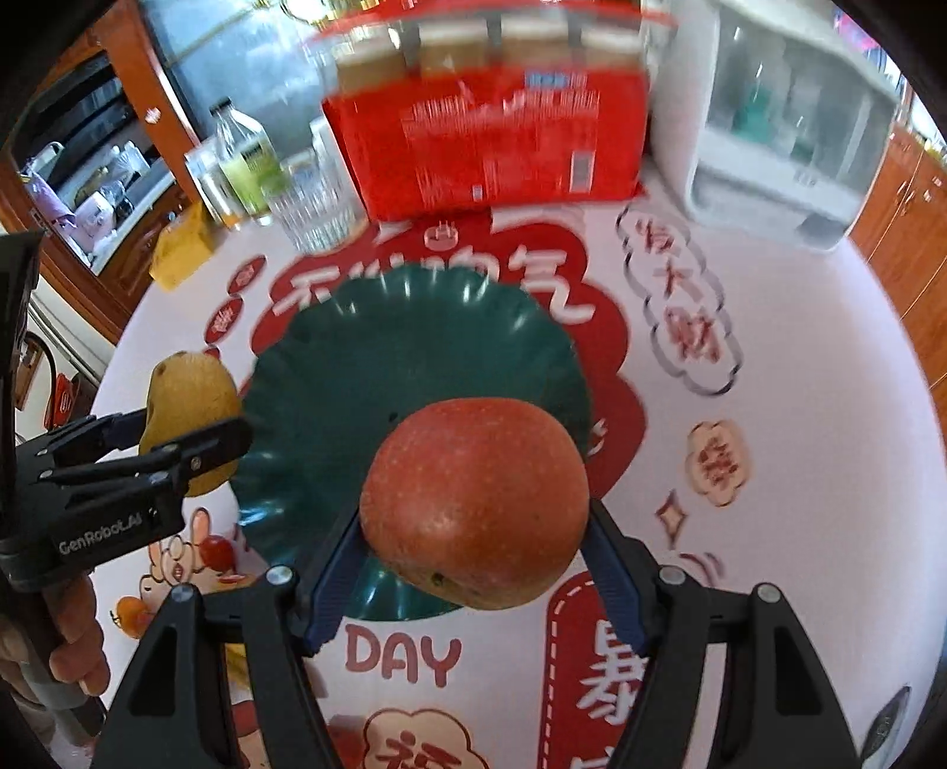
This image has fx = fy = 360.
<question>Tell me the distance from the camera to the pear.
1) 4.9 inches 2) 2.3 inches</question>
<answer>1)</answer>
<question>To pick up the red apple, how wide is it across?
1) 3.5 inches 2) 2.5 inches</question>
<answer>2)</answer>
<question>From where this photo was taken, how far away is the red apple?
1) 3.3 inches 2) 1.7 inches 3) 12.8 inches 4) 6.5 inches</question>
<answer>1)</answer>
